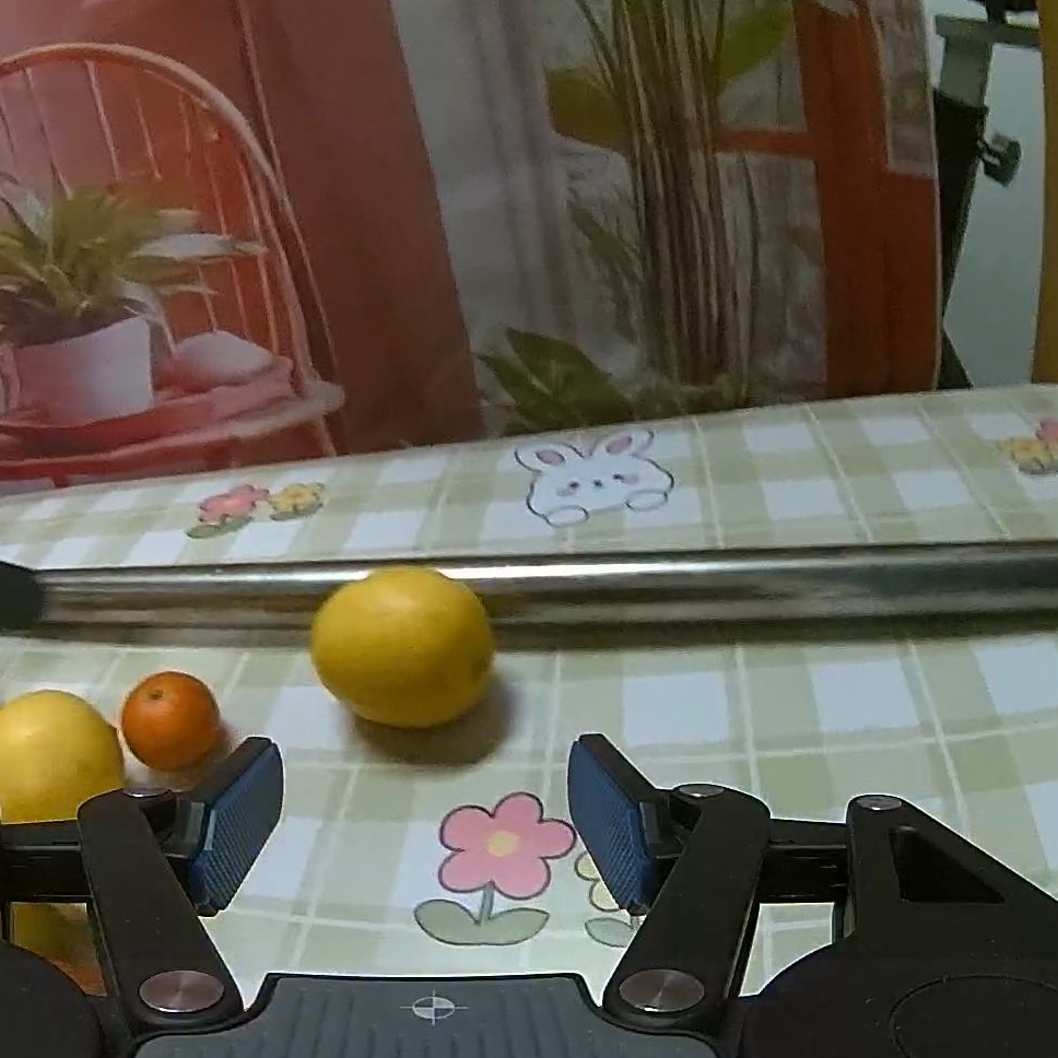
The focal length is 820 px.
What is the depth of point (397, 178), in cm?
55.2
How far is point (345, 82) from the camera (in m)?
0.51
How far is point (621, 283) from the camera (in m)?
0.58
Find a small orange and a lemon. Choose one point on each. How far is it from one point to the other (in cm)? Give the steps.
Small orange: pixel (173, 712), depth ~ 27.9 cm
Lemon: pixel (403, 637), depth ~ 25.6 cm
Difference across the image ~ 8.8 cm
Depth difference = 27.9 - 25.6 = 2.3 cm
Distance = sqrt(difference across the image**2 + depth difference**2) = sqrt(8.8**2 + 2.3**2) = 9.1 cm
